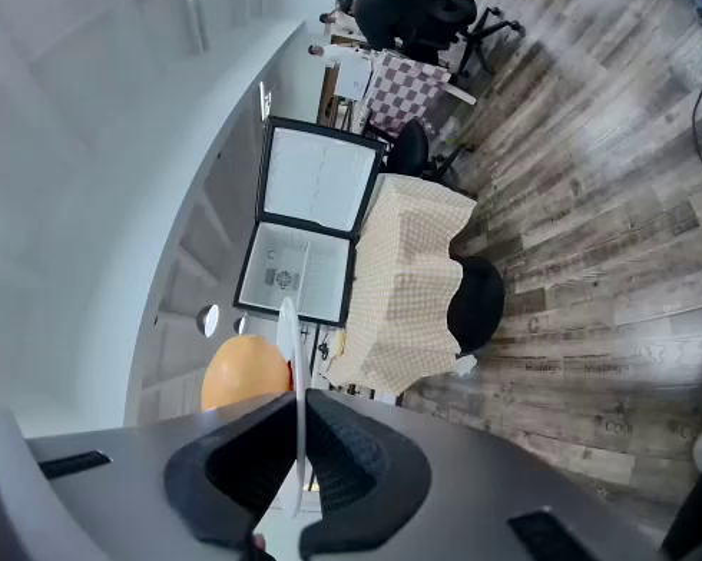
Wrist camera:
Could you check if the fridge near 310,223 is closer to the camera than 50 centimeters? No.
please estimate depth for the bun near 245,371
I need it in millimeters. About 112 millimeters.
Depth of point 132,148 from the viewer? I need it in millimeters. About 1431 millimeters.
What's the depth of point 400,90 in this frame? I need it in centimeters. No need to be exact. About 135 centimeters.
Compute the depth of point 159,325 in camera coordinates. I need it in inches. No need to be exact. About 101 inches.
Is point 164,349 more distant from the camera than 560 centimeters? No.
